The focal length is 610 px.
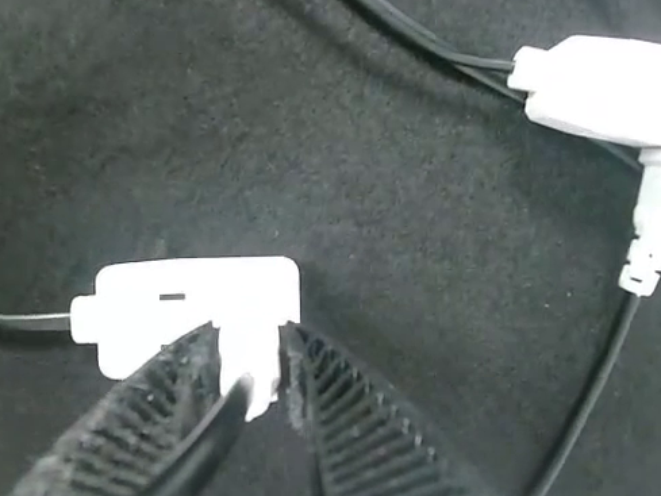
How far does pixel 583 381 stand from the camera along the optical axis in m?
0.18

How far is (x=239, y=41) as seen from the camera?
6.58 inches

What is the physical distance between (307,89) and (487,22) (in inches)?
2.14

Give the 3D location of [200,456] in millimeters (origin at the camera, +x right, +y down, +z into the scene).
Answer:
(-20, 33, 94)

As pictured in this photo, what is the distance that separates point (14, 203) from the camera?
0.520 ft

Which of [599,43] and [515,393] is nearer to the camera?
[599,43]

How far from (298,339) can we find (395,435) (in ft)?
0.12

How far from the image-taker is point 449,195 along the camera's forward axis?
17.4 centimetres

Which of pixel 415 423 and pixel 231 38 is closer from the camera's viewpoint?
pixel 415 423

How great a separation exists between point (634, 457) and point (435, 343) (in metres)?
0.07

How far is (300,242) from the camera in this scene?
16.8cm

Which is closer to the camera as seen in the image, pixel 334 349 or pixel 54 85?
pixel 334 349

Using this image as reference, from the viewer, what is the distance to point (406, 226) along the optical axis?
172 mm

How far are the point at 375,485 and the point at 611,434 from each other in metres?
0.12

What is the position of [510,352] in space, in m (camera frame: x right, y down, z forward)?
(0.050, 0.029, 0.175)

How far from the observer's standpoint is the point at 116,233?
0.16 metres

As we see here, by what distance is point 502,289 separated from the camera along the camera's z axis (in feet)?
0.57
